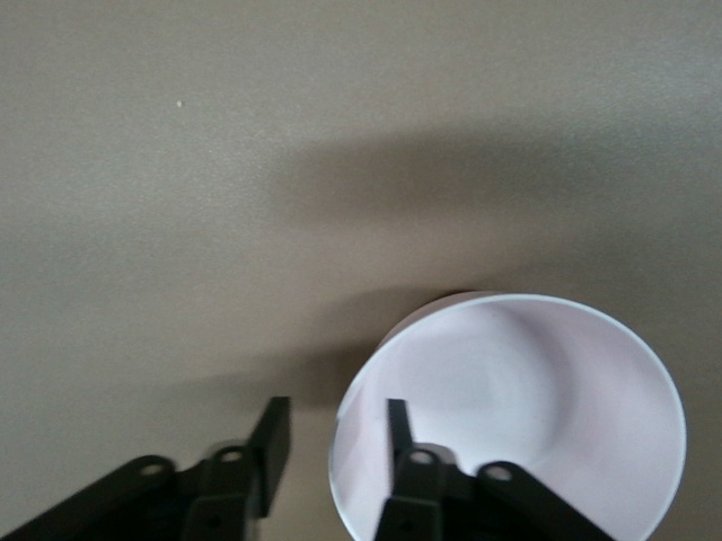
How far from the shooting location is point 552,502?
3.87 inches

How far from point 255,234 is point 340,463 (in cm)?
9.1

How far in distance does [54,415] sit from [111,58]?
153 millimetres

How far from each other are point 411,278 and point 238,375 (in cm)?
8.4

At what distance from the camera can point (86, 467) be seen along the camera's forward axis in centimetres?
19.7

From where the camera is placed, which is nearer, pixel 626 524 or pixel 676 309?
pixel 626 524

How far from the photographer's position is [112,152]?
6.61 inches

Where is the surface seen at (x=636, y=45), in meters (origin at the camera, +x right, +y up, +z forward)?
(0.099, 0.084, 0.158)

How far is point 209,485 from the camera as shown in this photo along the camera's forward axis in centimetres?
10.3

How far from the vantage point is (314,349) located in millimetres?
185

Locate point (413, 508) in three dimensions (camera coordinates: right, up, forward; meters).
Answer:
(0.010, -0.048, 0.089)

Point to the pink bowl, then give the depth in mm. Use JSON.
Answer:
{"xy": [530, 406], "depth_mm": 184}

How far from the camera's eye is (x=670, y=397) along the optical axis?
0.470 ft

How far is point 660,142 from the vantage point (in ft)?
0.542

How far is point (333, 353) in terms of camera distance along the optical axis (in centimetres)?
18.5

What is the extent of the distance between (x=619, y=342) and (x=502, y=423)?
63mm

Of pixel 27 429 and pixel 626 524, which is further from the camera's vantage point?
pixel 27 429

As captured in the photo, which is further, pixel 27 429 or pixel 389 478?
pixel 27 429
